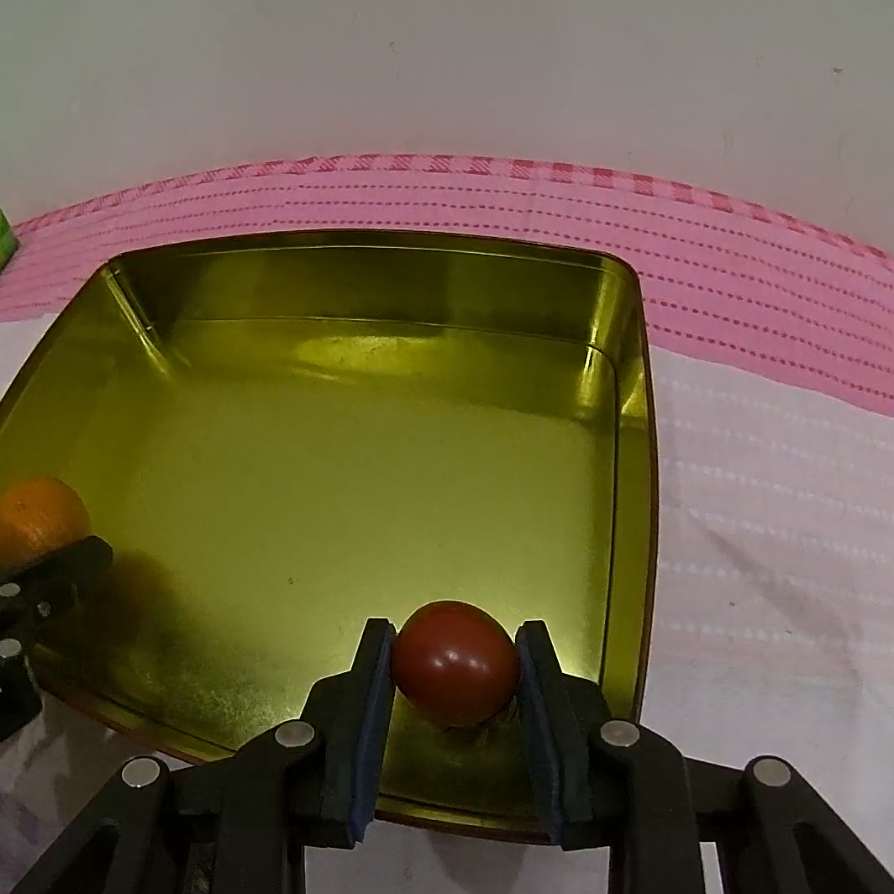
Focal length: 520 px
Question: How wide is the dark red tomato @ 457,669 where the fingers would close on it?
1: 0.088 m
2: 0.029 m
3: 0.050 m
Answer: 2

Question: How far away from the viewer does the dark red tomato @ 457,669 sit?
1: 0.102 m
2: 0.073 m
Answer: 1

Question: how far between the dark red tomato @ 457,669 and the mandarin @ 34,515
1: 0.337 m
2: 0.523 m
3: 0.217 m
4: 0.139 m
Answer: 4

